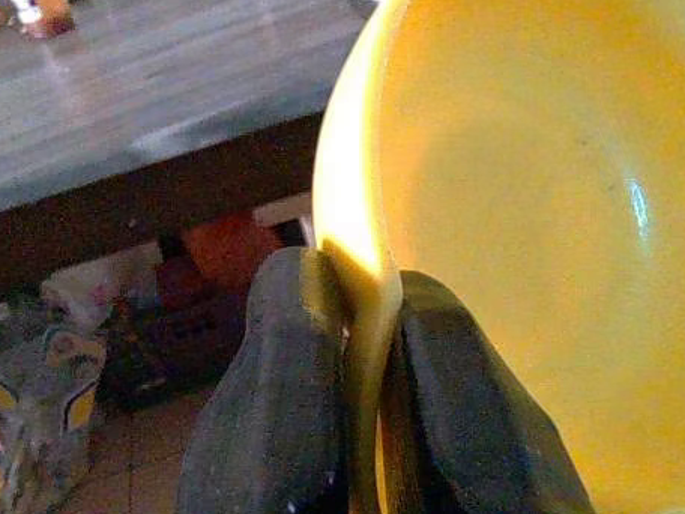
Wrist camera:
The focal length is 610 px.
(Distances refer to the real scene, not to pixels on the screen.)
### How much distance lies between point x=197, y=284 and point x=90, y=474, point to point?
about 37.6 cm

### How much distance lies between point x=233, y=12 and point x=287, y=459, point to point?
about 57.5 cm

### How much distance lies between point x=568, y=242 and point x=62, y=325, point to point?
about 96.2 cm

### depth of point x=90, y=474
about 104.1 cm

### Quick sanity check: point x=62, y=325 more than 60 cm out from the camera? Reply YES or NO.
YES

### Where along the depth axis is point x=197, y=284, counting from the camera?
about 104.5 cm

